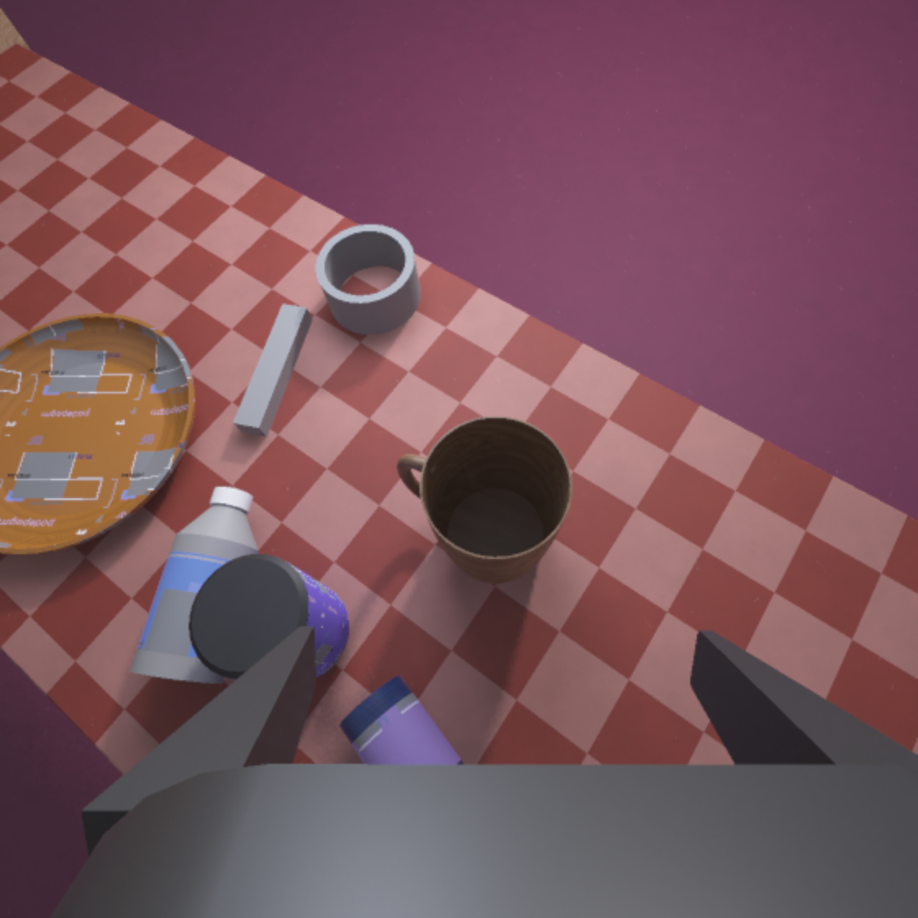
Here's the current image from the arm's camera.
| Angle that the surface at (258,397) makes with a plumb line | 90 degrees |
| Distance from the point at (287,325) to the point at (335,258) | 8.0 cm |
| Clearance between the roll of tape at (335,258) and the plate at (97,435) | 14.0 cm |
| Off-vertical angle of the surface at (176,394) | 67 degrees |
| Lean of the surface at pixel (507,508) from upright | 90 degrees |
